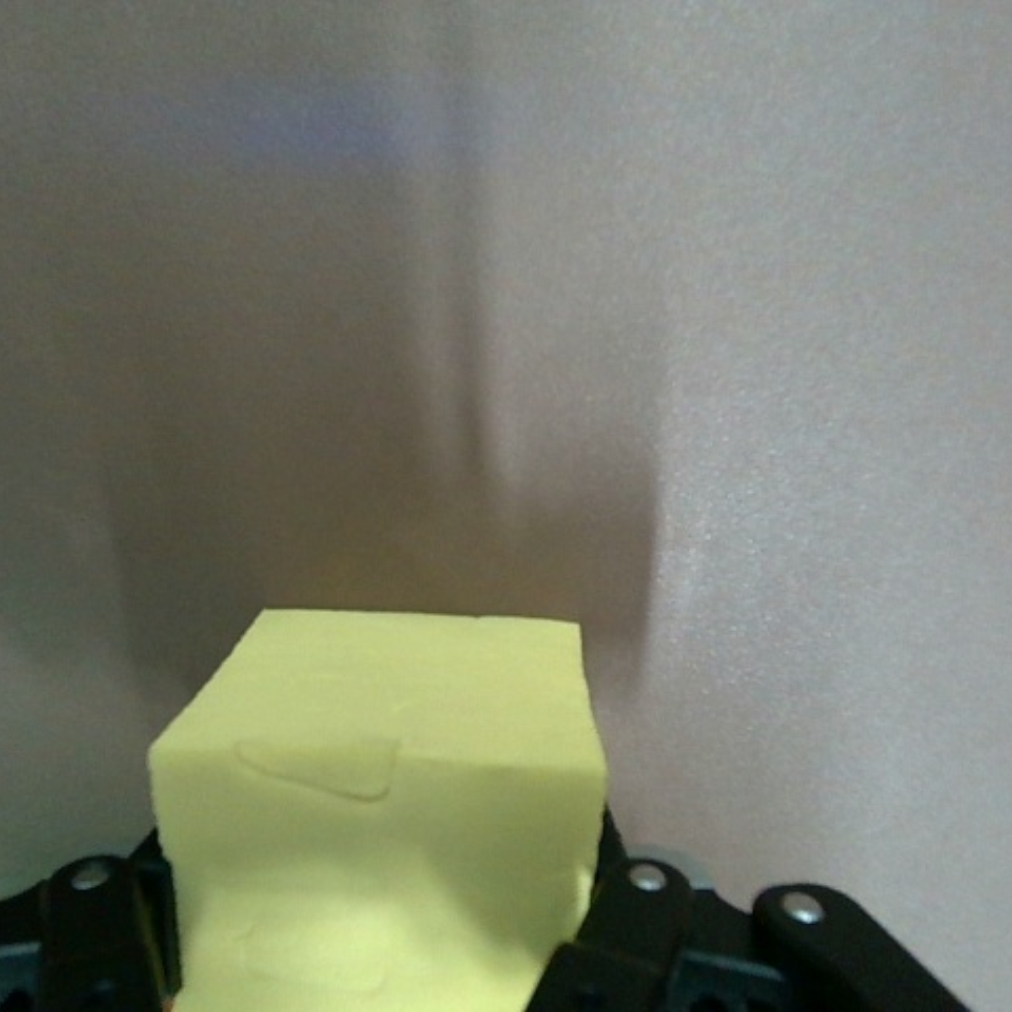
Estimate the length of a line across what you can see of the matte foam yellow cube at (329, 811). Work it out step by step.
True span ~ 5.9 cm
Edges: (157, 811), (601, 811)
Span in the image = 601 - 157 = 444 px
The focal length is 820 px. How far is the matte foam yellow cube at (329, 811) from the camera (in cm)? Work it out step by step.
Distance = focal length * true span / span in the image = 820 * 5.9 / 444 = 10.9 cm
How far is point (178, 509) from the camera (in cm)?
15.9
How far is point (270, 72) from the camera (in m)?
0.135
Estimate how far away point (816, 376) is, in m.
0.144
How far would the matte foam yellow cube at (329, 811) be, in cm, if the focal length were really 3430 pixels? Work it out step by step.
Distance = focal length * true span / span in the image = 3430 * 5.9 / 444 = 45.6 cm
